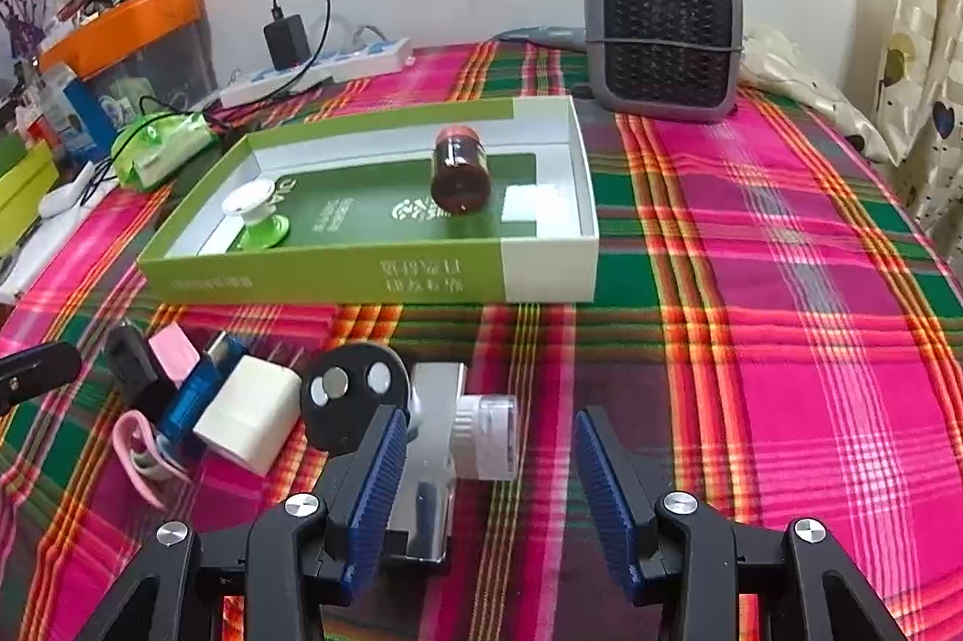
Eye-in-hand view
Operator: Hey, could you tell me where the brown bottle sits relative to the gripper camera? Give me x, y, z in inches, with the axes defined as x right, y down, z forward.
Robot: (-0.5, -2.4, 9.0)
